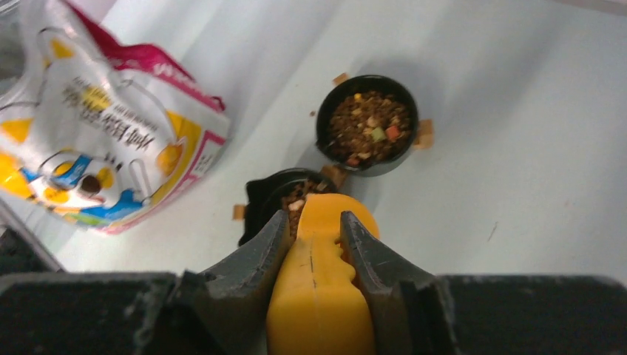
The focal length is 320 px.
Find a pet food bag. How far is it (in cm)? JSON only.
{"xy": [114, 127], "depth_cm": 32.3}
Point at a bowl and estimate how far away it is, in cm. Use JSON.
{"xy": [367, 83], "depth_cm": 40.9}
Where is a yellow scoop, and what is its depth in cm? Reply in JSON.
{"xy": [319, 323], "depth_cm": 6.9}
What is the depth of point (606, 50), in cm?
38.3
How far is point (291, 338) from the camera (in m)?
0.072
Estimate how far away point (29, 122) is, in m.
0.261
